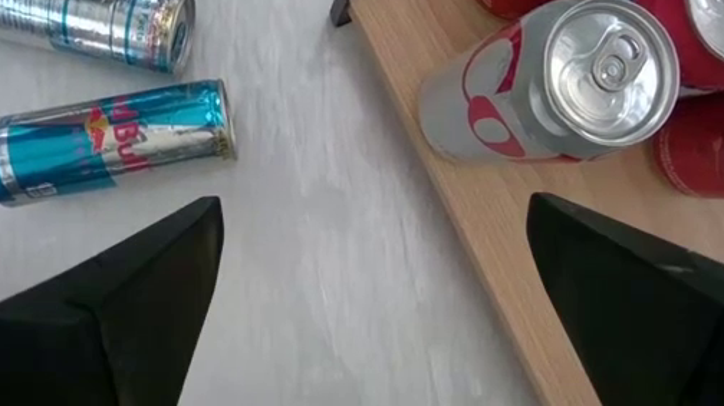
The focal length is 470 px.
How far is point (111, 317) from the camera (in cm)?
6.0
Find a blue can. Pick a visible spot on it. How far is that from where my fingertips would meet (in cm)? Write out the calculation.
Where the fingertips would meet: pixel (374, 226), depth ≈ 10.9 cm
Blue can: pixel (55, 152), depth ≈ 25.1 cm
Forward = object depth - fingertip depth = 25.1 - 10.9 = 14.2 cm
Right of the fingertips ≈ -15.9 cm
Down from the fingertips ≈ -1.6 cm
Straight-line distance = √(forward² + right² + down²) = √(14.2² + (-15.9)² + (-1.6)²) = 21.4 cm
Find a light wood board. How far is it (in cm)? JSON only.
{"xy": [423, 20], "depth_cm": 28.5}
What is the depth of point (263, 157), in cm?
31.3
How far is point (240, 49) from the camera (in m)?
0.316
